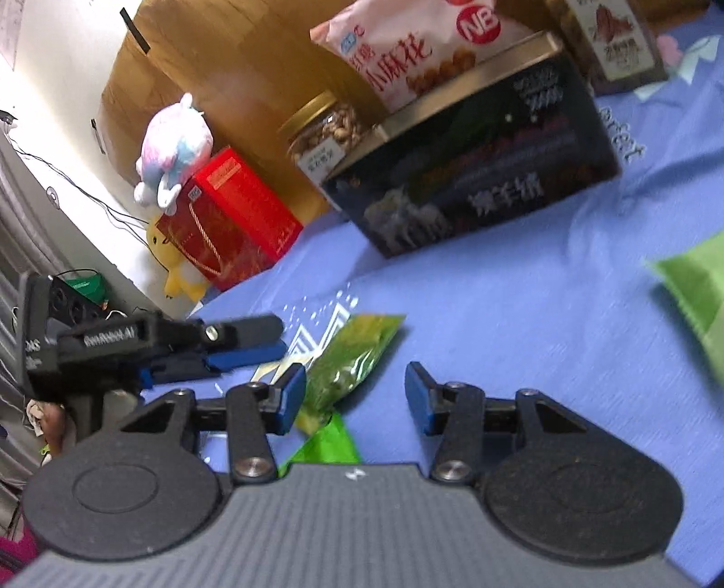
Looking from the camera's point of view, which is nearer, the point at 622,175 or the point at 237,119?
the point at 622,175

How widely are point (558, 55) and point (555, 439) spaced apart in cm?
16.6

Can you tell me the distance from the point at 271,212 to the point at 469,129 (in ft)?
1.376

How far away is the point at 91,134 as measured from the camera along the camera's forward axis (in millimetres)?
593

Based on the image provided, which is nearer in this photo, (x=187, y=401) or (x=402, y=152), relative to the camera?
(x=187, y=401)

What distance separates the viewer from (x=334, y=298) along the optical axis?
0.285 m

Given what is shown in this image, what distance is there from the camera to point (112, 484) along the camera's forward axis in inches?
1.62

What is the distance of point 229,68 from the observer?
1.357 feet

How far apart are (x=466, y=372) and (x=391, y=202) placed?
5.36 inches

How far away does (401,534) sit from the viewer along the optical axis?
0.041 metres

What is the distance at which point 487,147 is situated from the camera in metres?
0.169

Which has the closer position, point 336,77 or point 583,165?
point 583,165

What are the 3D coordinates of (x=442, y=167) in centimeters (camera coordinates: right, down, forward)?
(5.4, -7.6, 19.4)

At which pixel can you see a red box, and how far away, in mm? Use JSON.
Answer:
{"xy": [231, 217], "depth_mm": 477}

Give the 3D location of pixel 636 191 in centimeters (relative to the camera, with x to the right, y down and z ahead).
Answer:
(14.6, -5.2, 12.4)

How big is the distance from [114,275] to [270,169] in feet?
2.049

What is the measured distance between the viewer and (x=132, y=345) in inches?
5.43

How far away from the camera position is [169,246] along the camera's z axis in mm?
602
